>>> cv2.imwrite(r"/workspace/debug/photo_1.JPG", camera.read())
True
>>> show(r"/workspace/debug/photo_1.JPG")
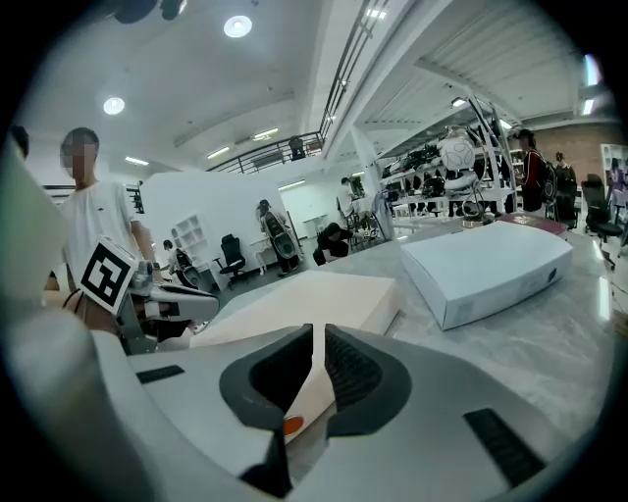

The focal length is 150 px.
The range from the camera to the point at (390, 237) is 2.74 m.
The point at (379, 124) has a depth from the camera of 2.66 m.
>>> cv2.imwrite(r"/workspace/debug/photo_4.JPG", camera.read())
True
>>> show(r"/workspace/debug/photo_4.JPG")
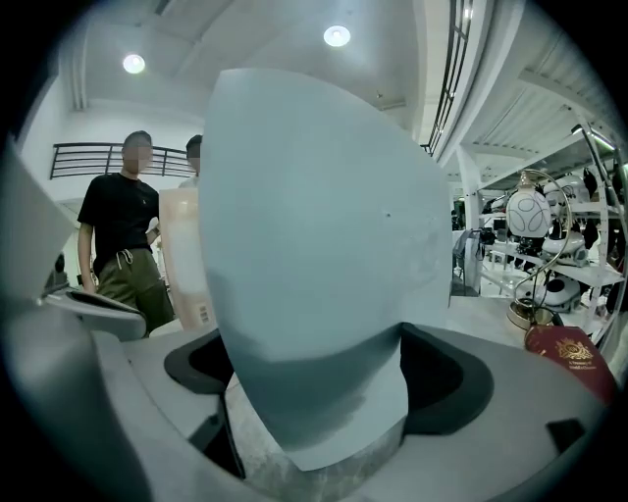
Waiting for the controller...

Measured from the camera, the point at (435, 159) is 2.69 m away.
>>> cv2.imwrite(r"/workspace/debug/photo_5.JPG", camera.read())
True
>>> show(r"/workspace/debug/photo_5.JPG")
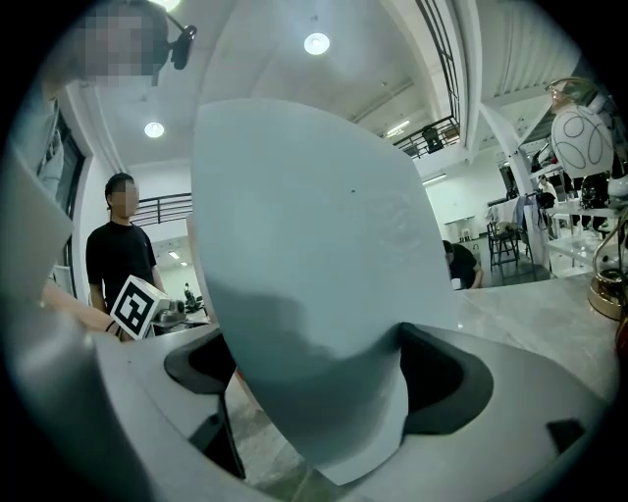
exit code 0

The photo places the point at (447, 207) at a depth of 3.88 m.
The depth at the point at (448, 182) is 3.67 m.
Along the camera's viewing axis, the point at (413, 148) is 3.64 m out.
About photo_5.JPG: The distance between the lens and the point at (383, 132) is 5.81 m.
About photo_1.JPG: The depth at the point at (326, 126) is 4.00 m.
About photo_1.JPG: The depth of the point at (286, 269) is 2.92 m.
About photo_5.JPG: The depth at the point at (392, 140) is 5.99 m.
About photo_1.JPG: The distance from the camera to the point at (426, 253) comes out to 0.26 m.
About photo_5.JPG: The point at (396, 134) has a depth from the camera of 5.59 m.
